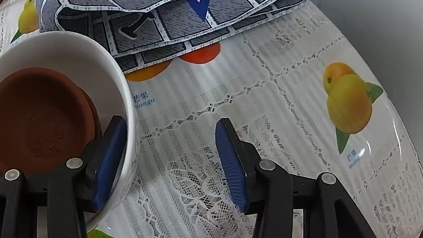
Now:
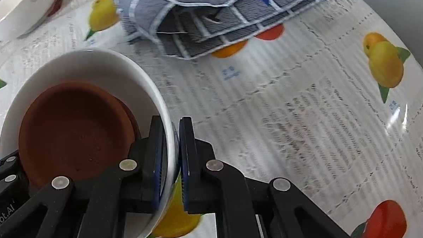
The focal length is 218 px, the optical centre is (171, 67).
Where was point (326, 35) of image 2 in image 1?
[275, 62]
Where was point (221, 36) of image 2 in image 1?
[136, 56]
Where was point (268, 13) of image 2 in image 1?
[200, 29]
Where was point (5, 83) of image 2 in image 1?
out of view
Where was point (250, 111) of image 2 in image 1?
[157, 151]
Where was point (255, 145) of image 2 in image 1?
[158, 193]
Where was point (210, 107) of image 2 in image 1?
hidden
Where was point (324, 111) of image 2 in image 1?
hidden
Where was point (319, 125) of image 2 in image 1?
hidden
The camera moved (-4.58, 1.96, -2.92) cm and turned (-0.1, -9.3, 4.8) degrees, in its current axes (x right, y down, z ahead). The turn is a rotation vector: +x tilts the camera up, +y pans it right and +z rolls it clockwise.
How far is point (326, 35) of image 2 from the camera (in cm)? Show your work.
In image 1: (275, 62)
Lens distortion: too large to triangulate
Depth by eye ≈ 17.5 cm
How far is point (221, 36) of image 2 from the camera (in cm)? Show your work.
In image 1: (136, 56)
Lens distortion: small
With the camera's turn undone = (136, 56) rotated by (0.1, 9.3, -4.8) degrees = (171, 57)
Shift in x = 171 − 221 = -50 px
Pixels from centre = 171 − 171 = 0 px
Depth = (focal length × move right − pixels from centre × move ahead) / shift = (218 × (-4.58) − 0 × (-2.92)) / (-50) = (-998.44 − 0) / (-50) = -998.44 / (-50) = 20.0 cm
